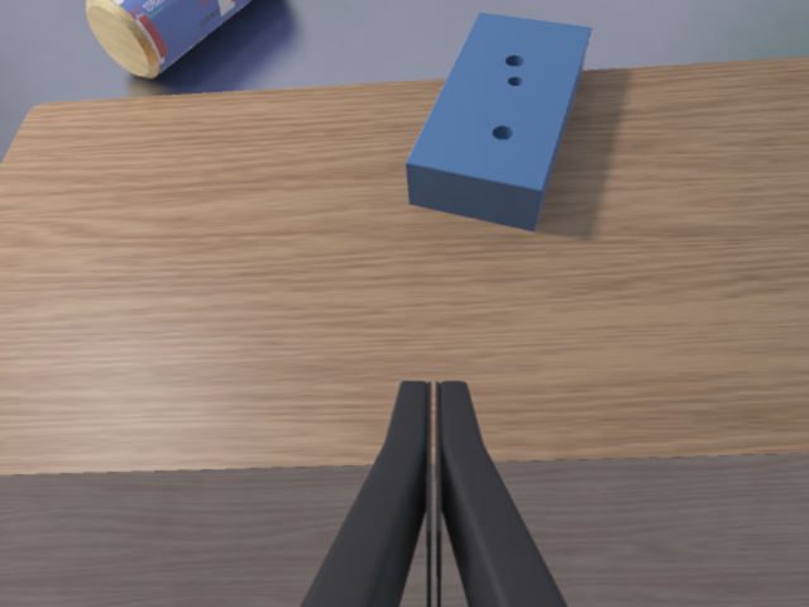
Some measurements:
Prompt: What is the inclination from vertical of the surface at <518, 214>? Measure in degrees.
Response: 0°

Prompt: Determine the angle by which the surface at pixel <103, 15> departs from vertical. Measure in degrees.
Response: 1°

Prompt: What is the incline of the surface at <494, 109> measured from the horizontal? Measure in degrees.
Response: 0°

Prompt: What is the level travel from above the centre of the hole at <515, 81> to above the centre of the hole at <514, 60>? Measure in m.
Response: 0.017 m

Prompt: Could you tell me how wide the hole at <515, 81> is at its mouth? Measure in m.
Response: 0.008 m

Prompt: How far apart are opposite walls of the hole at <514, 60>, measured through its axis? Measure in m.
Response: 0.010 m

